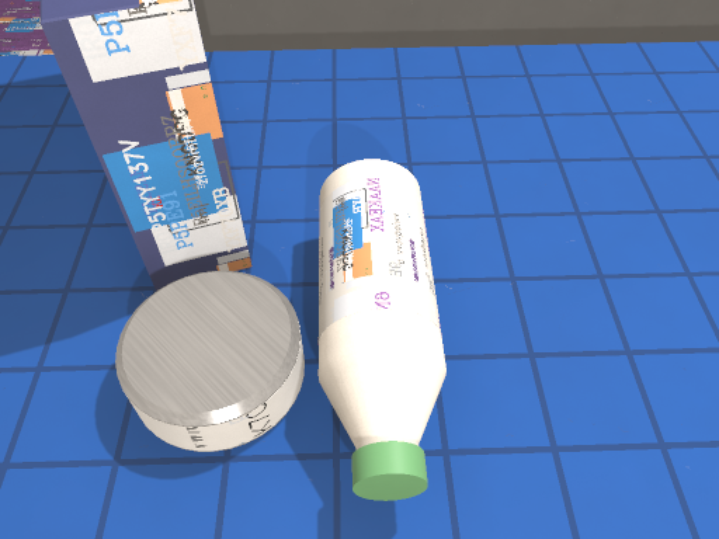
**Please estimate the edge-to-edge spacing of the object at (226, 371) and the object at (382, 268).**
8 mm.

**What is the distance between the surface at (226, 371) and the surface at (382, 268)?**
83 mm.

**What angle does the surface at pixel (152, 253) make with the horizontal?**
90 degrees.

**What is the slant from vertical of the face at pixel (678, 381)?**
90 degrees.

